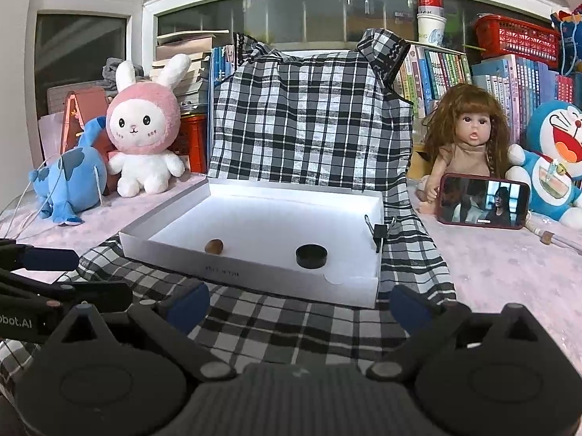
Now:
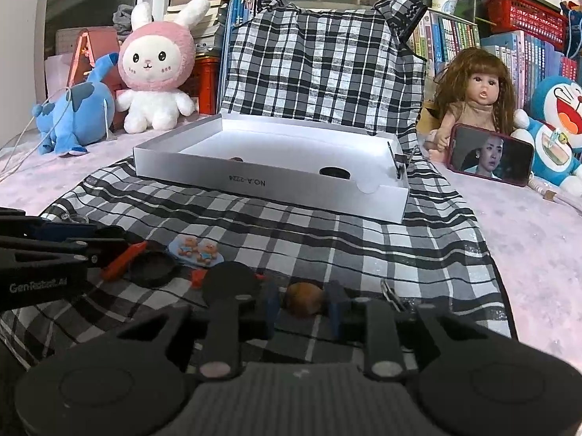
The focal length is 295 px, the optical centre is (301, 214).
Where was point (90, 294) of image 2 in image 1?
hidden
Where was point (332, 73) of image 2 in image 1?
[317, 125]
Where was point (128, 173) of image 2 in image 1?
[117, 253]
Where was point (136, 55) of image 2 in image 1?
[122, 120]
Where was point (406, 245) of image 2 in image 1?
[375, 336]
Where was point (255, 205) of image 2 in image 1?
[230, 298]
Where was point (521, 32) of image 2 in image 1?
[512, 56]
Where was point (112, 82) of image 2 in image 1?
[103, 144]
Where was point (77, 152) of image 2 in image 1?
[72, 222]
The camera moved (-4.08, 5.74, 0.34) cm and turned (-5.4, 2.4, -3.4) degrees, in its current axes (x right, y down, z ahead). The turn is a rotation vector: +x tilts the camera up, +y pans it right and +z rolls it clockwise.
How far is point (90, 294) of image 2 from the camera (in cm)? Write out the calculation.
Match in image 1: hidden, so can't triangulate
Depth by eye ≈ 15.3 cm
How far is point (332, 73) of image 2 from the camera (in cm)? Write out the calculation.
Match in image 1: (317, 125)
Lens distortion: too large to triangulate
Depth by eye ≈ 53.3 cm
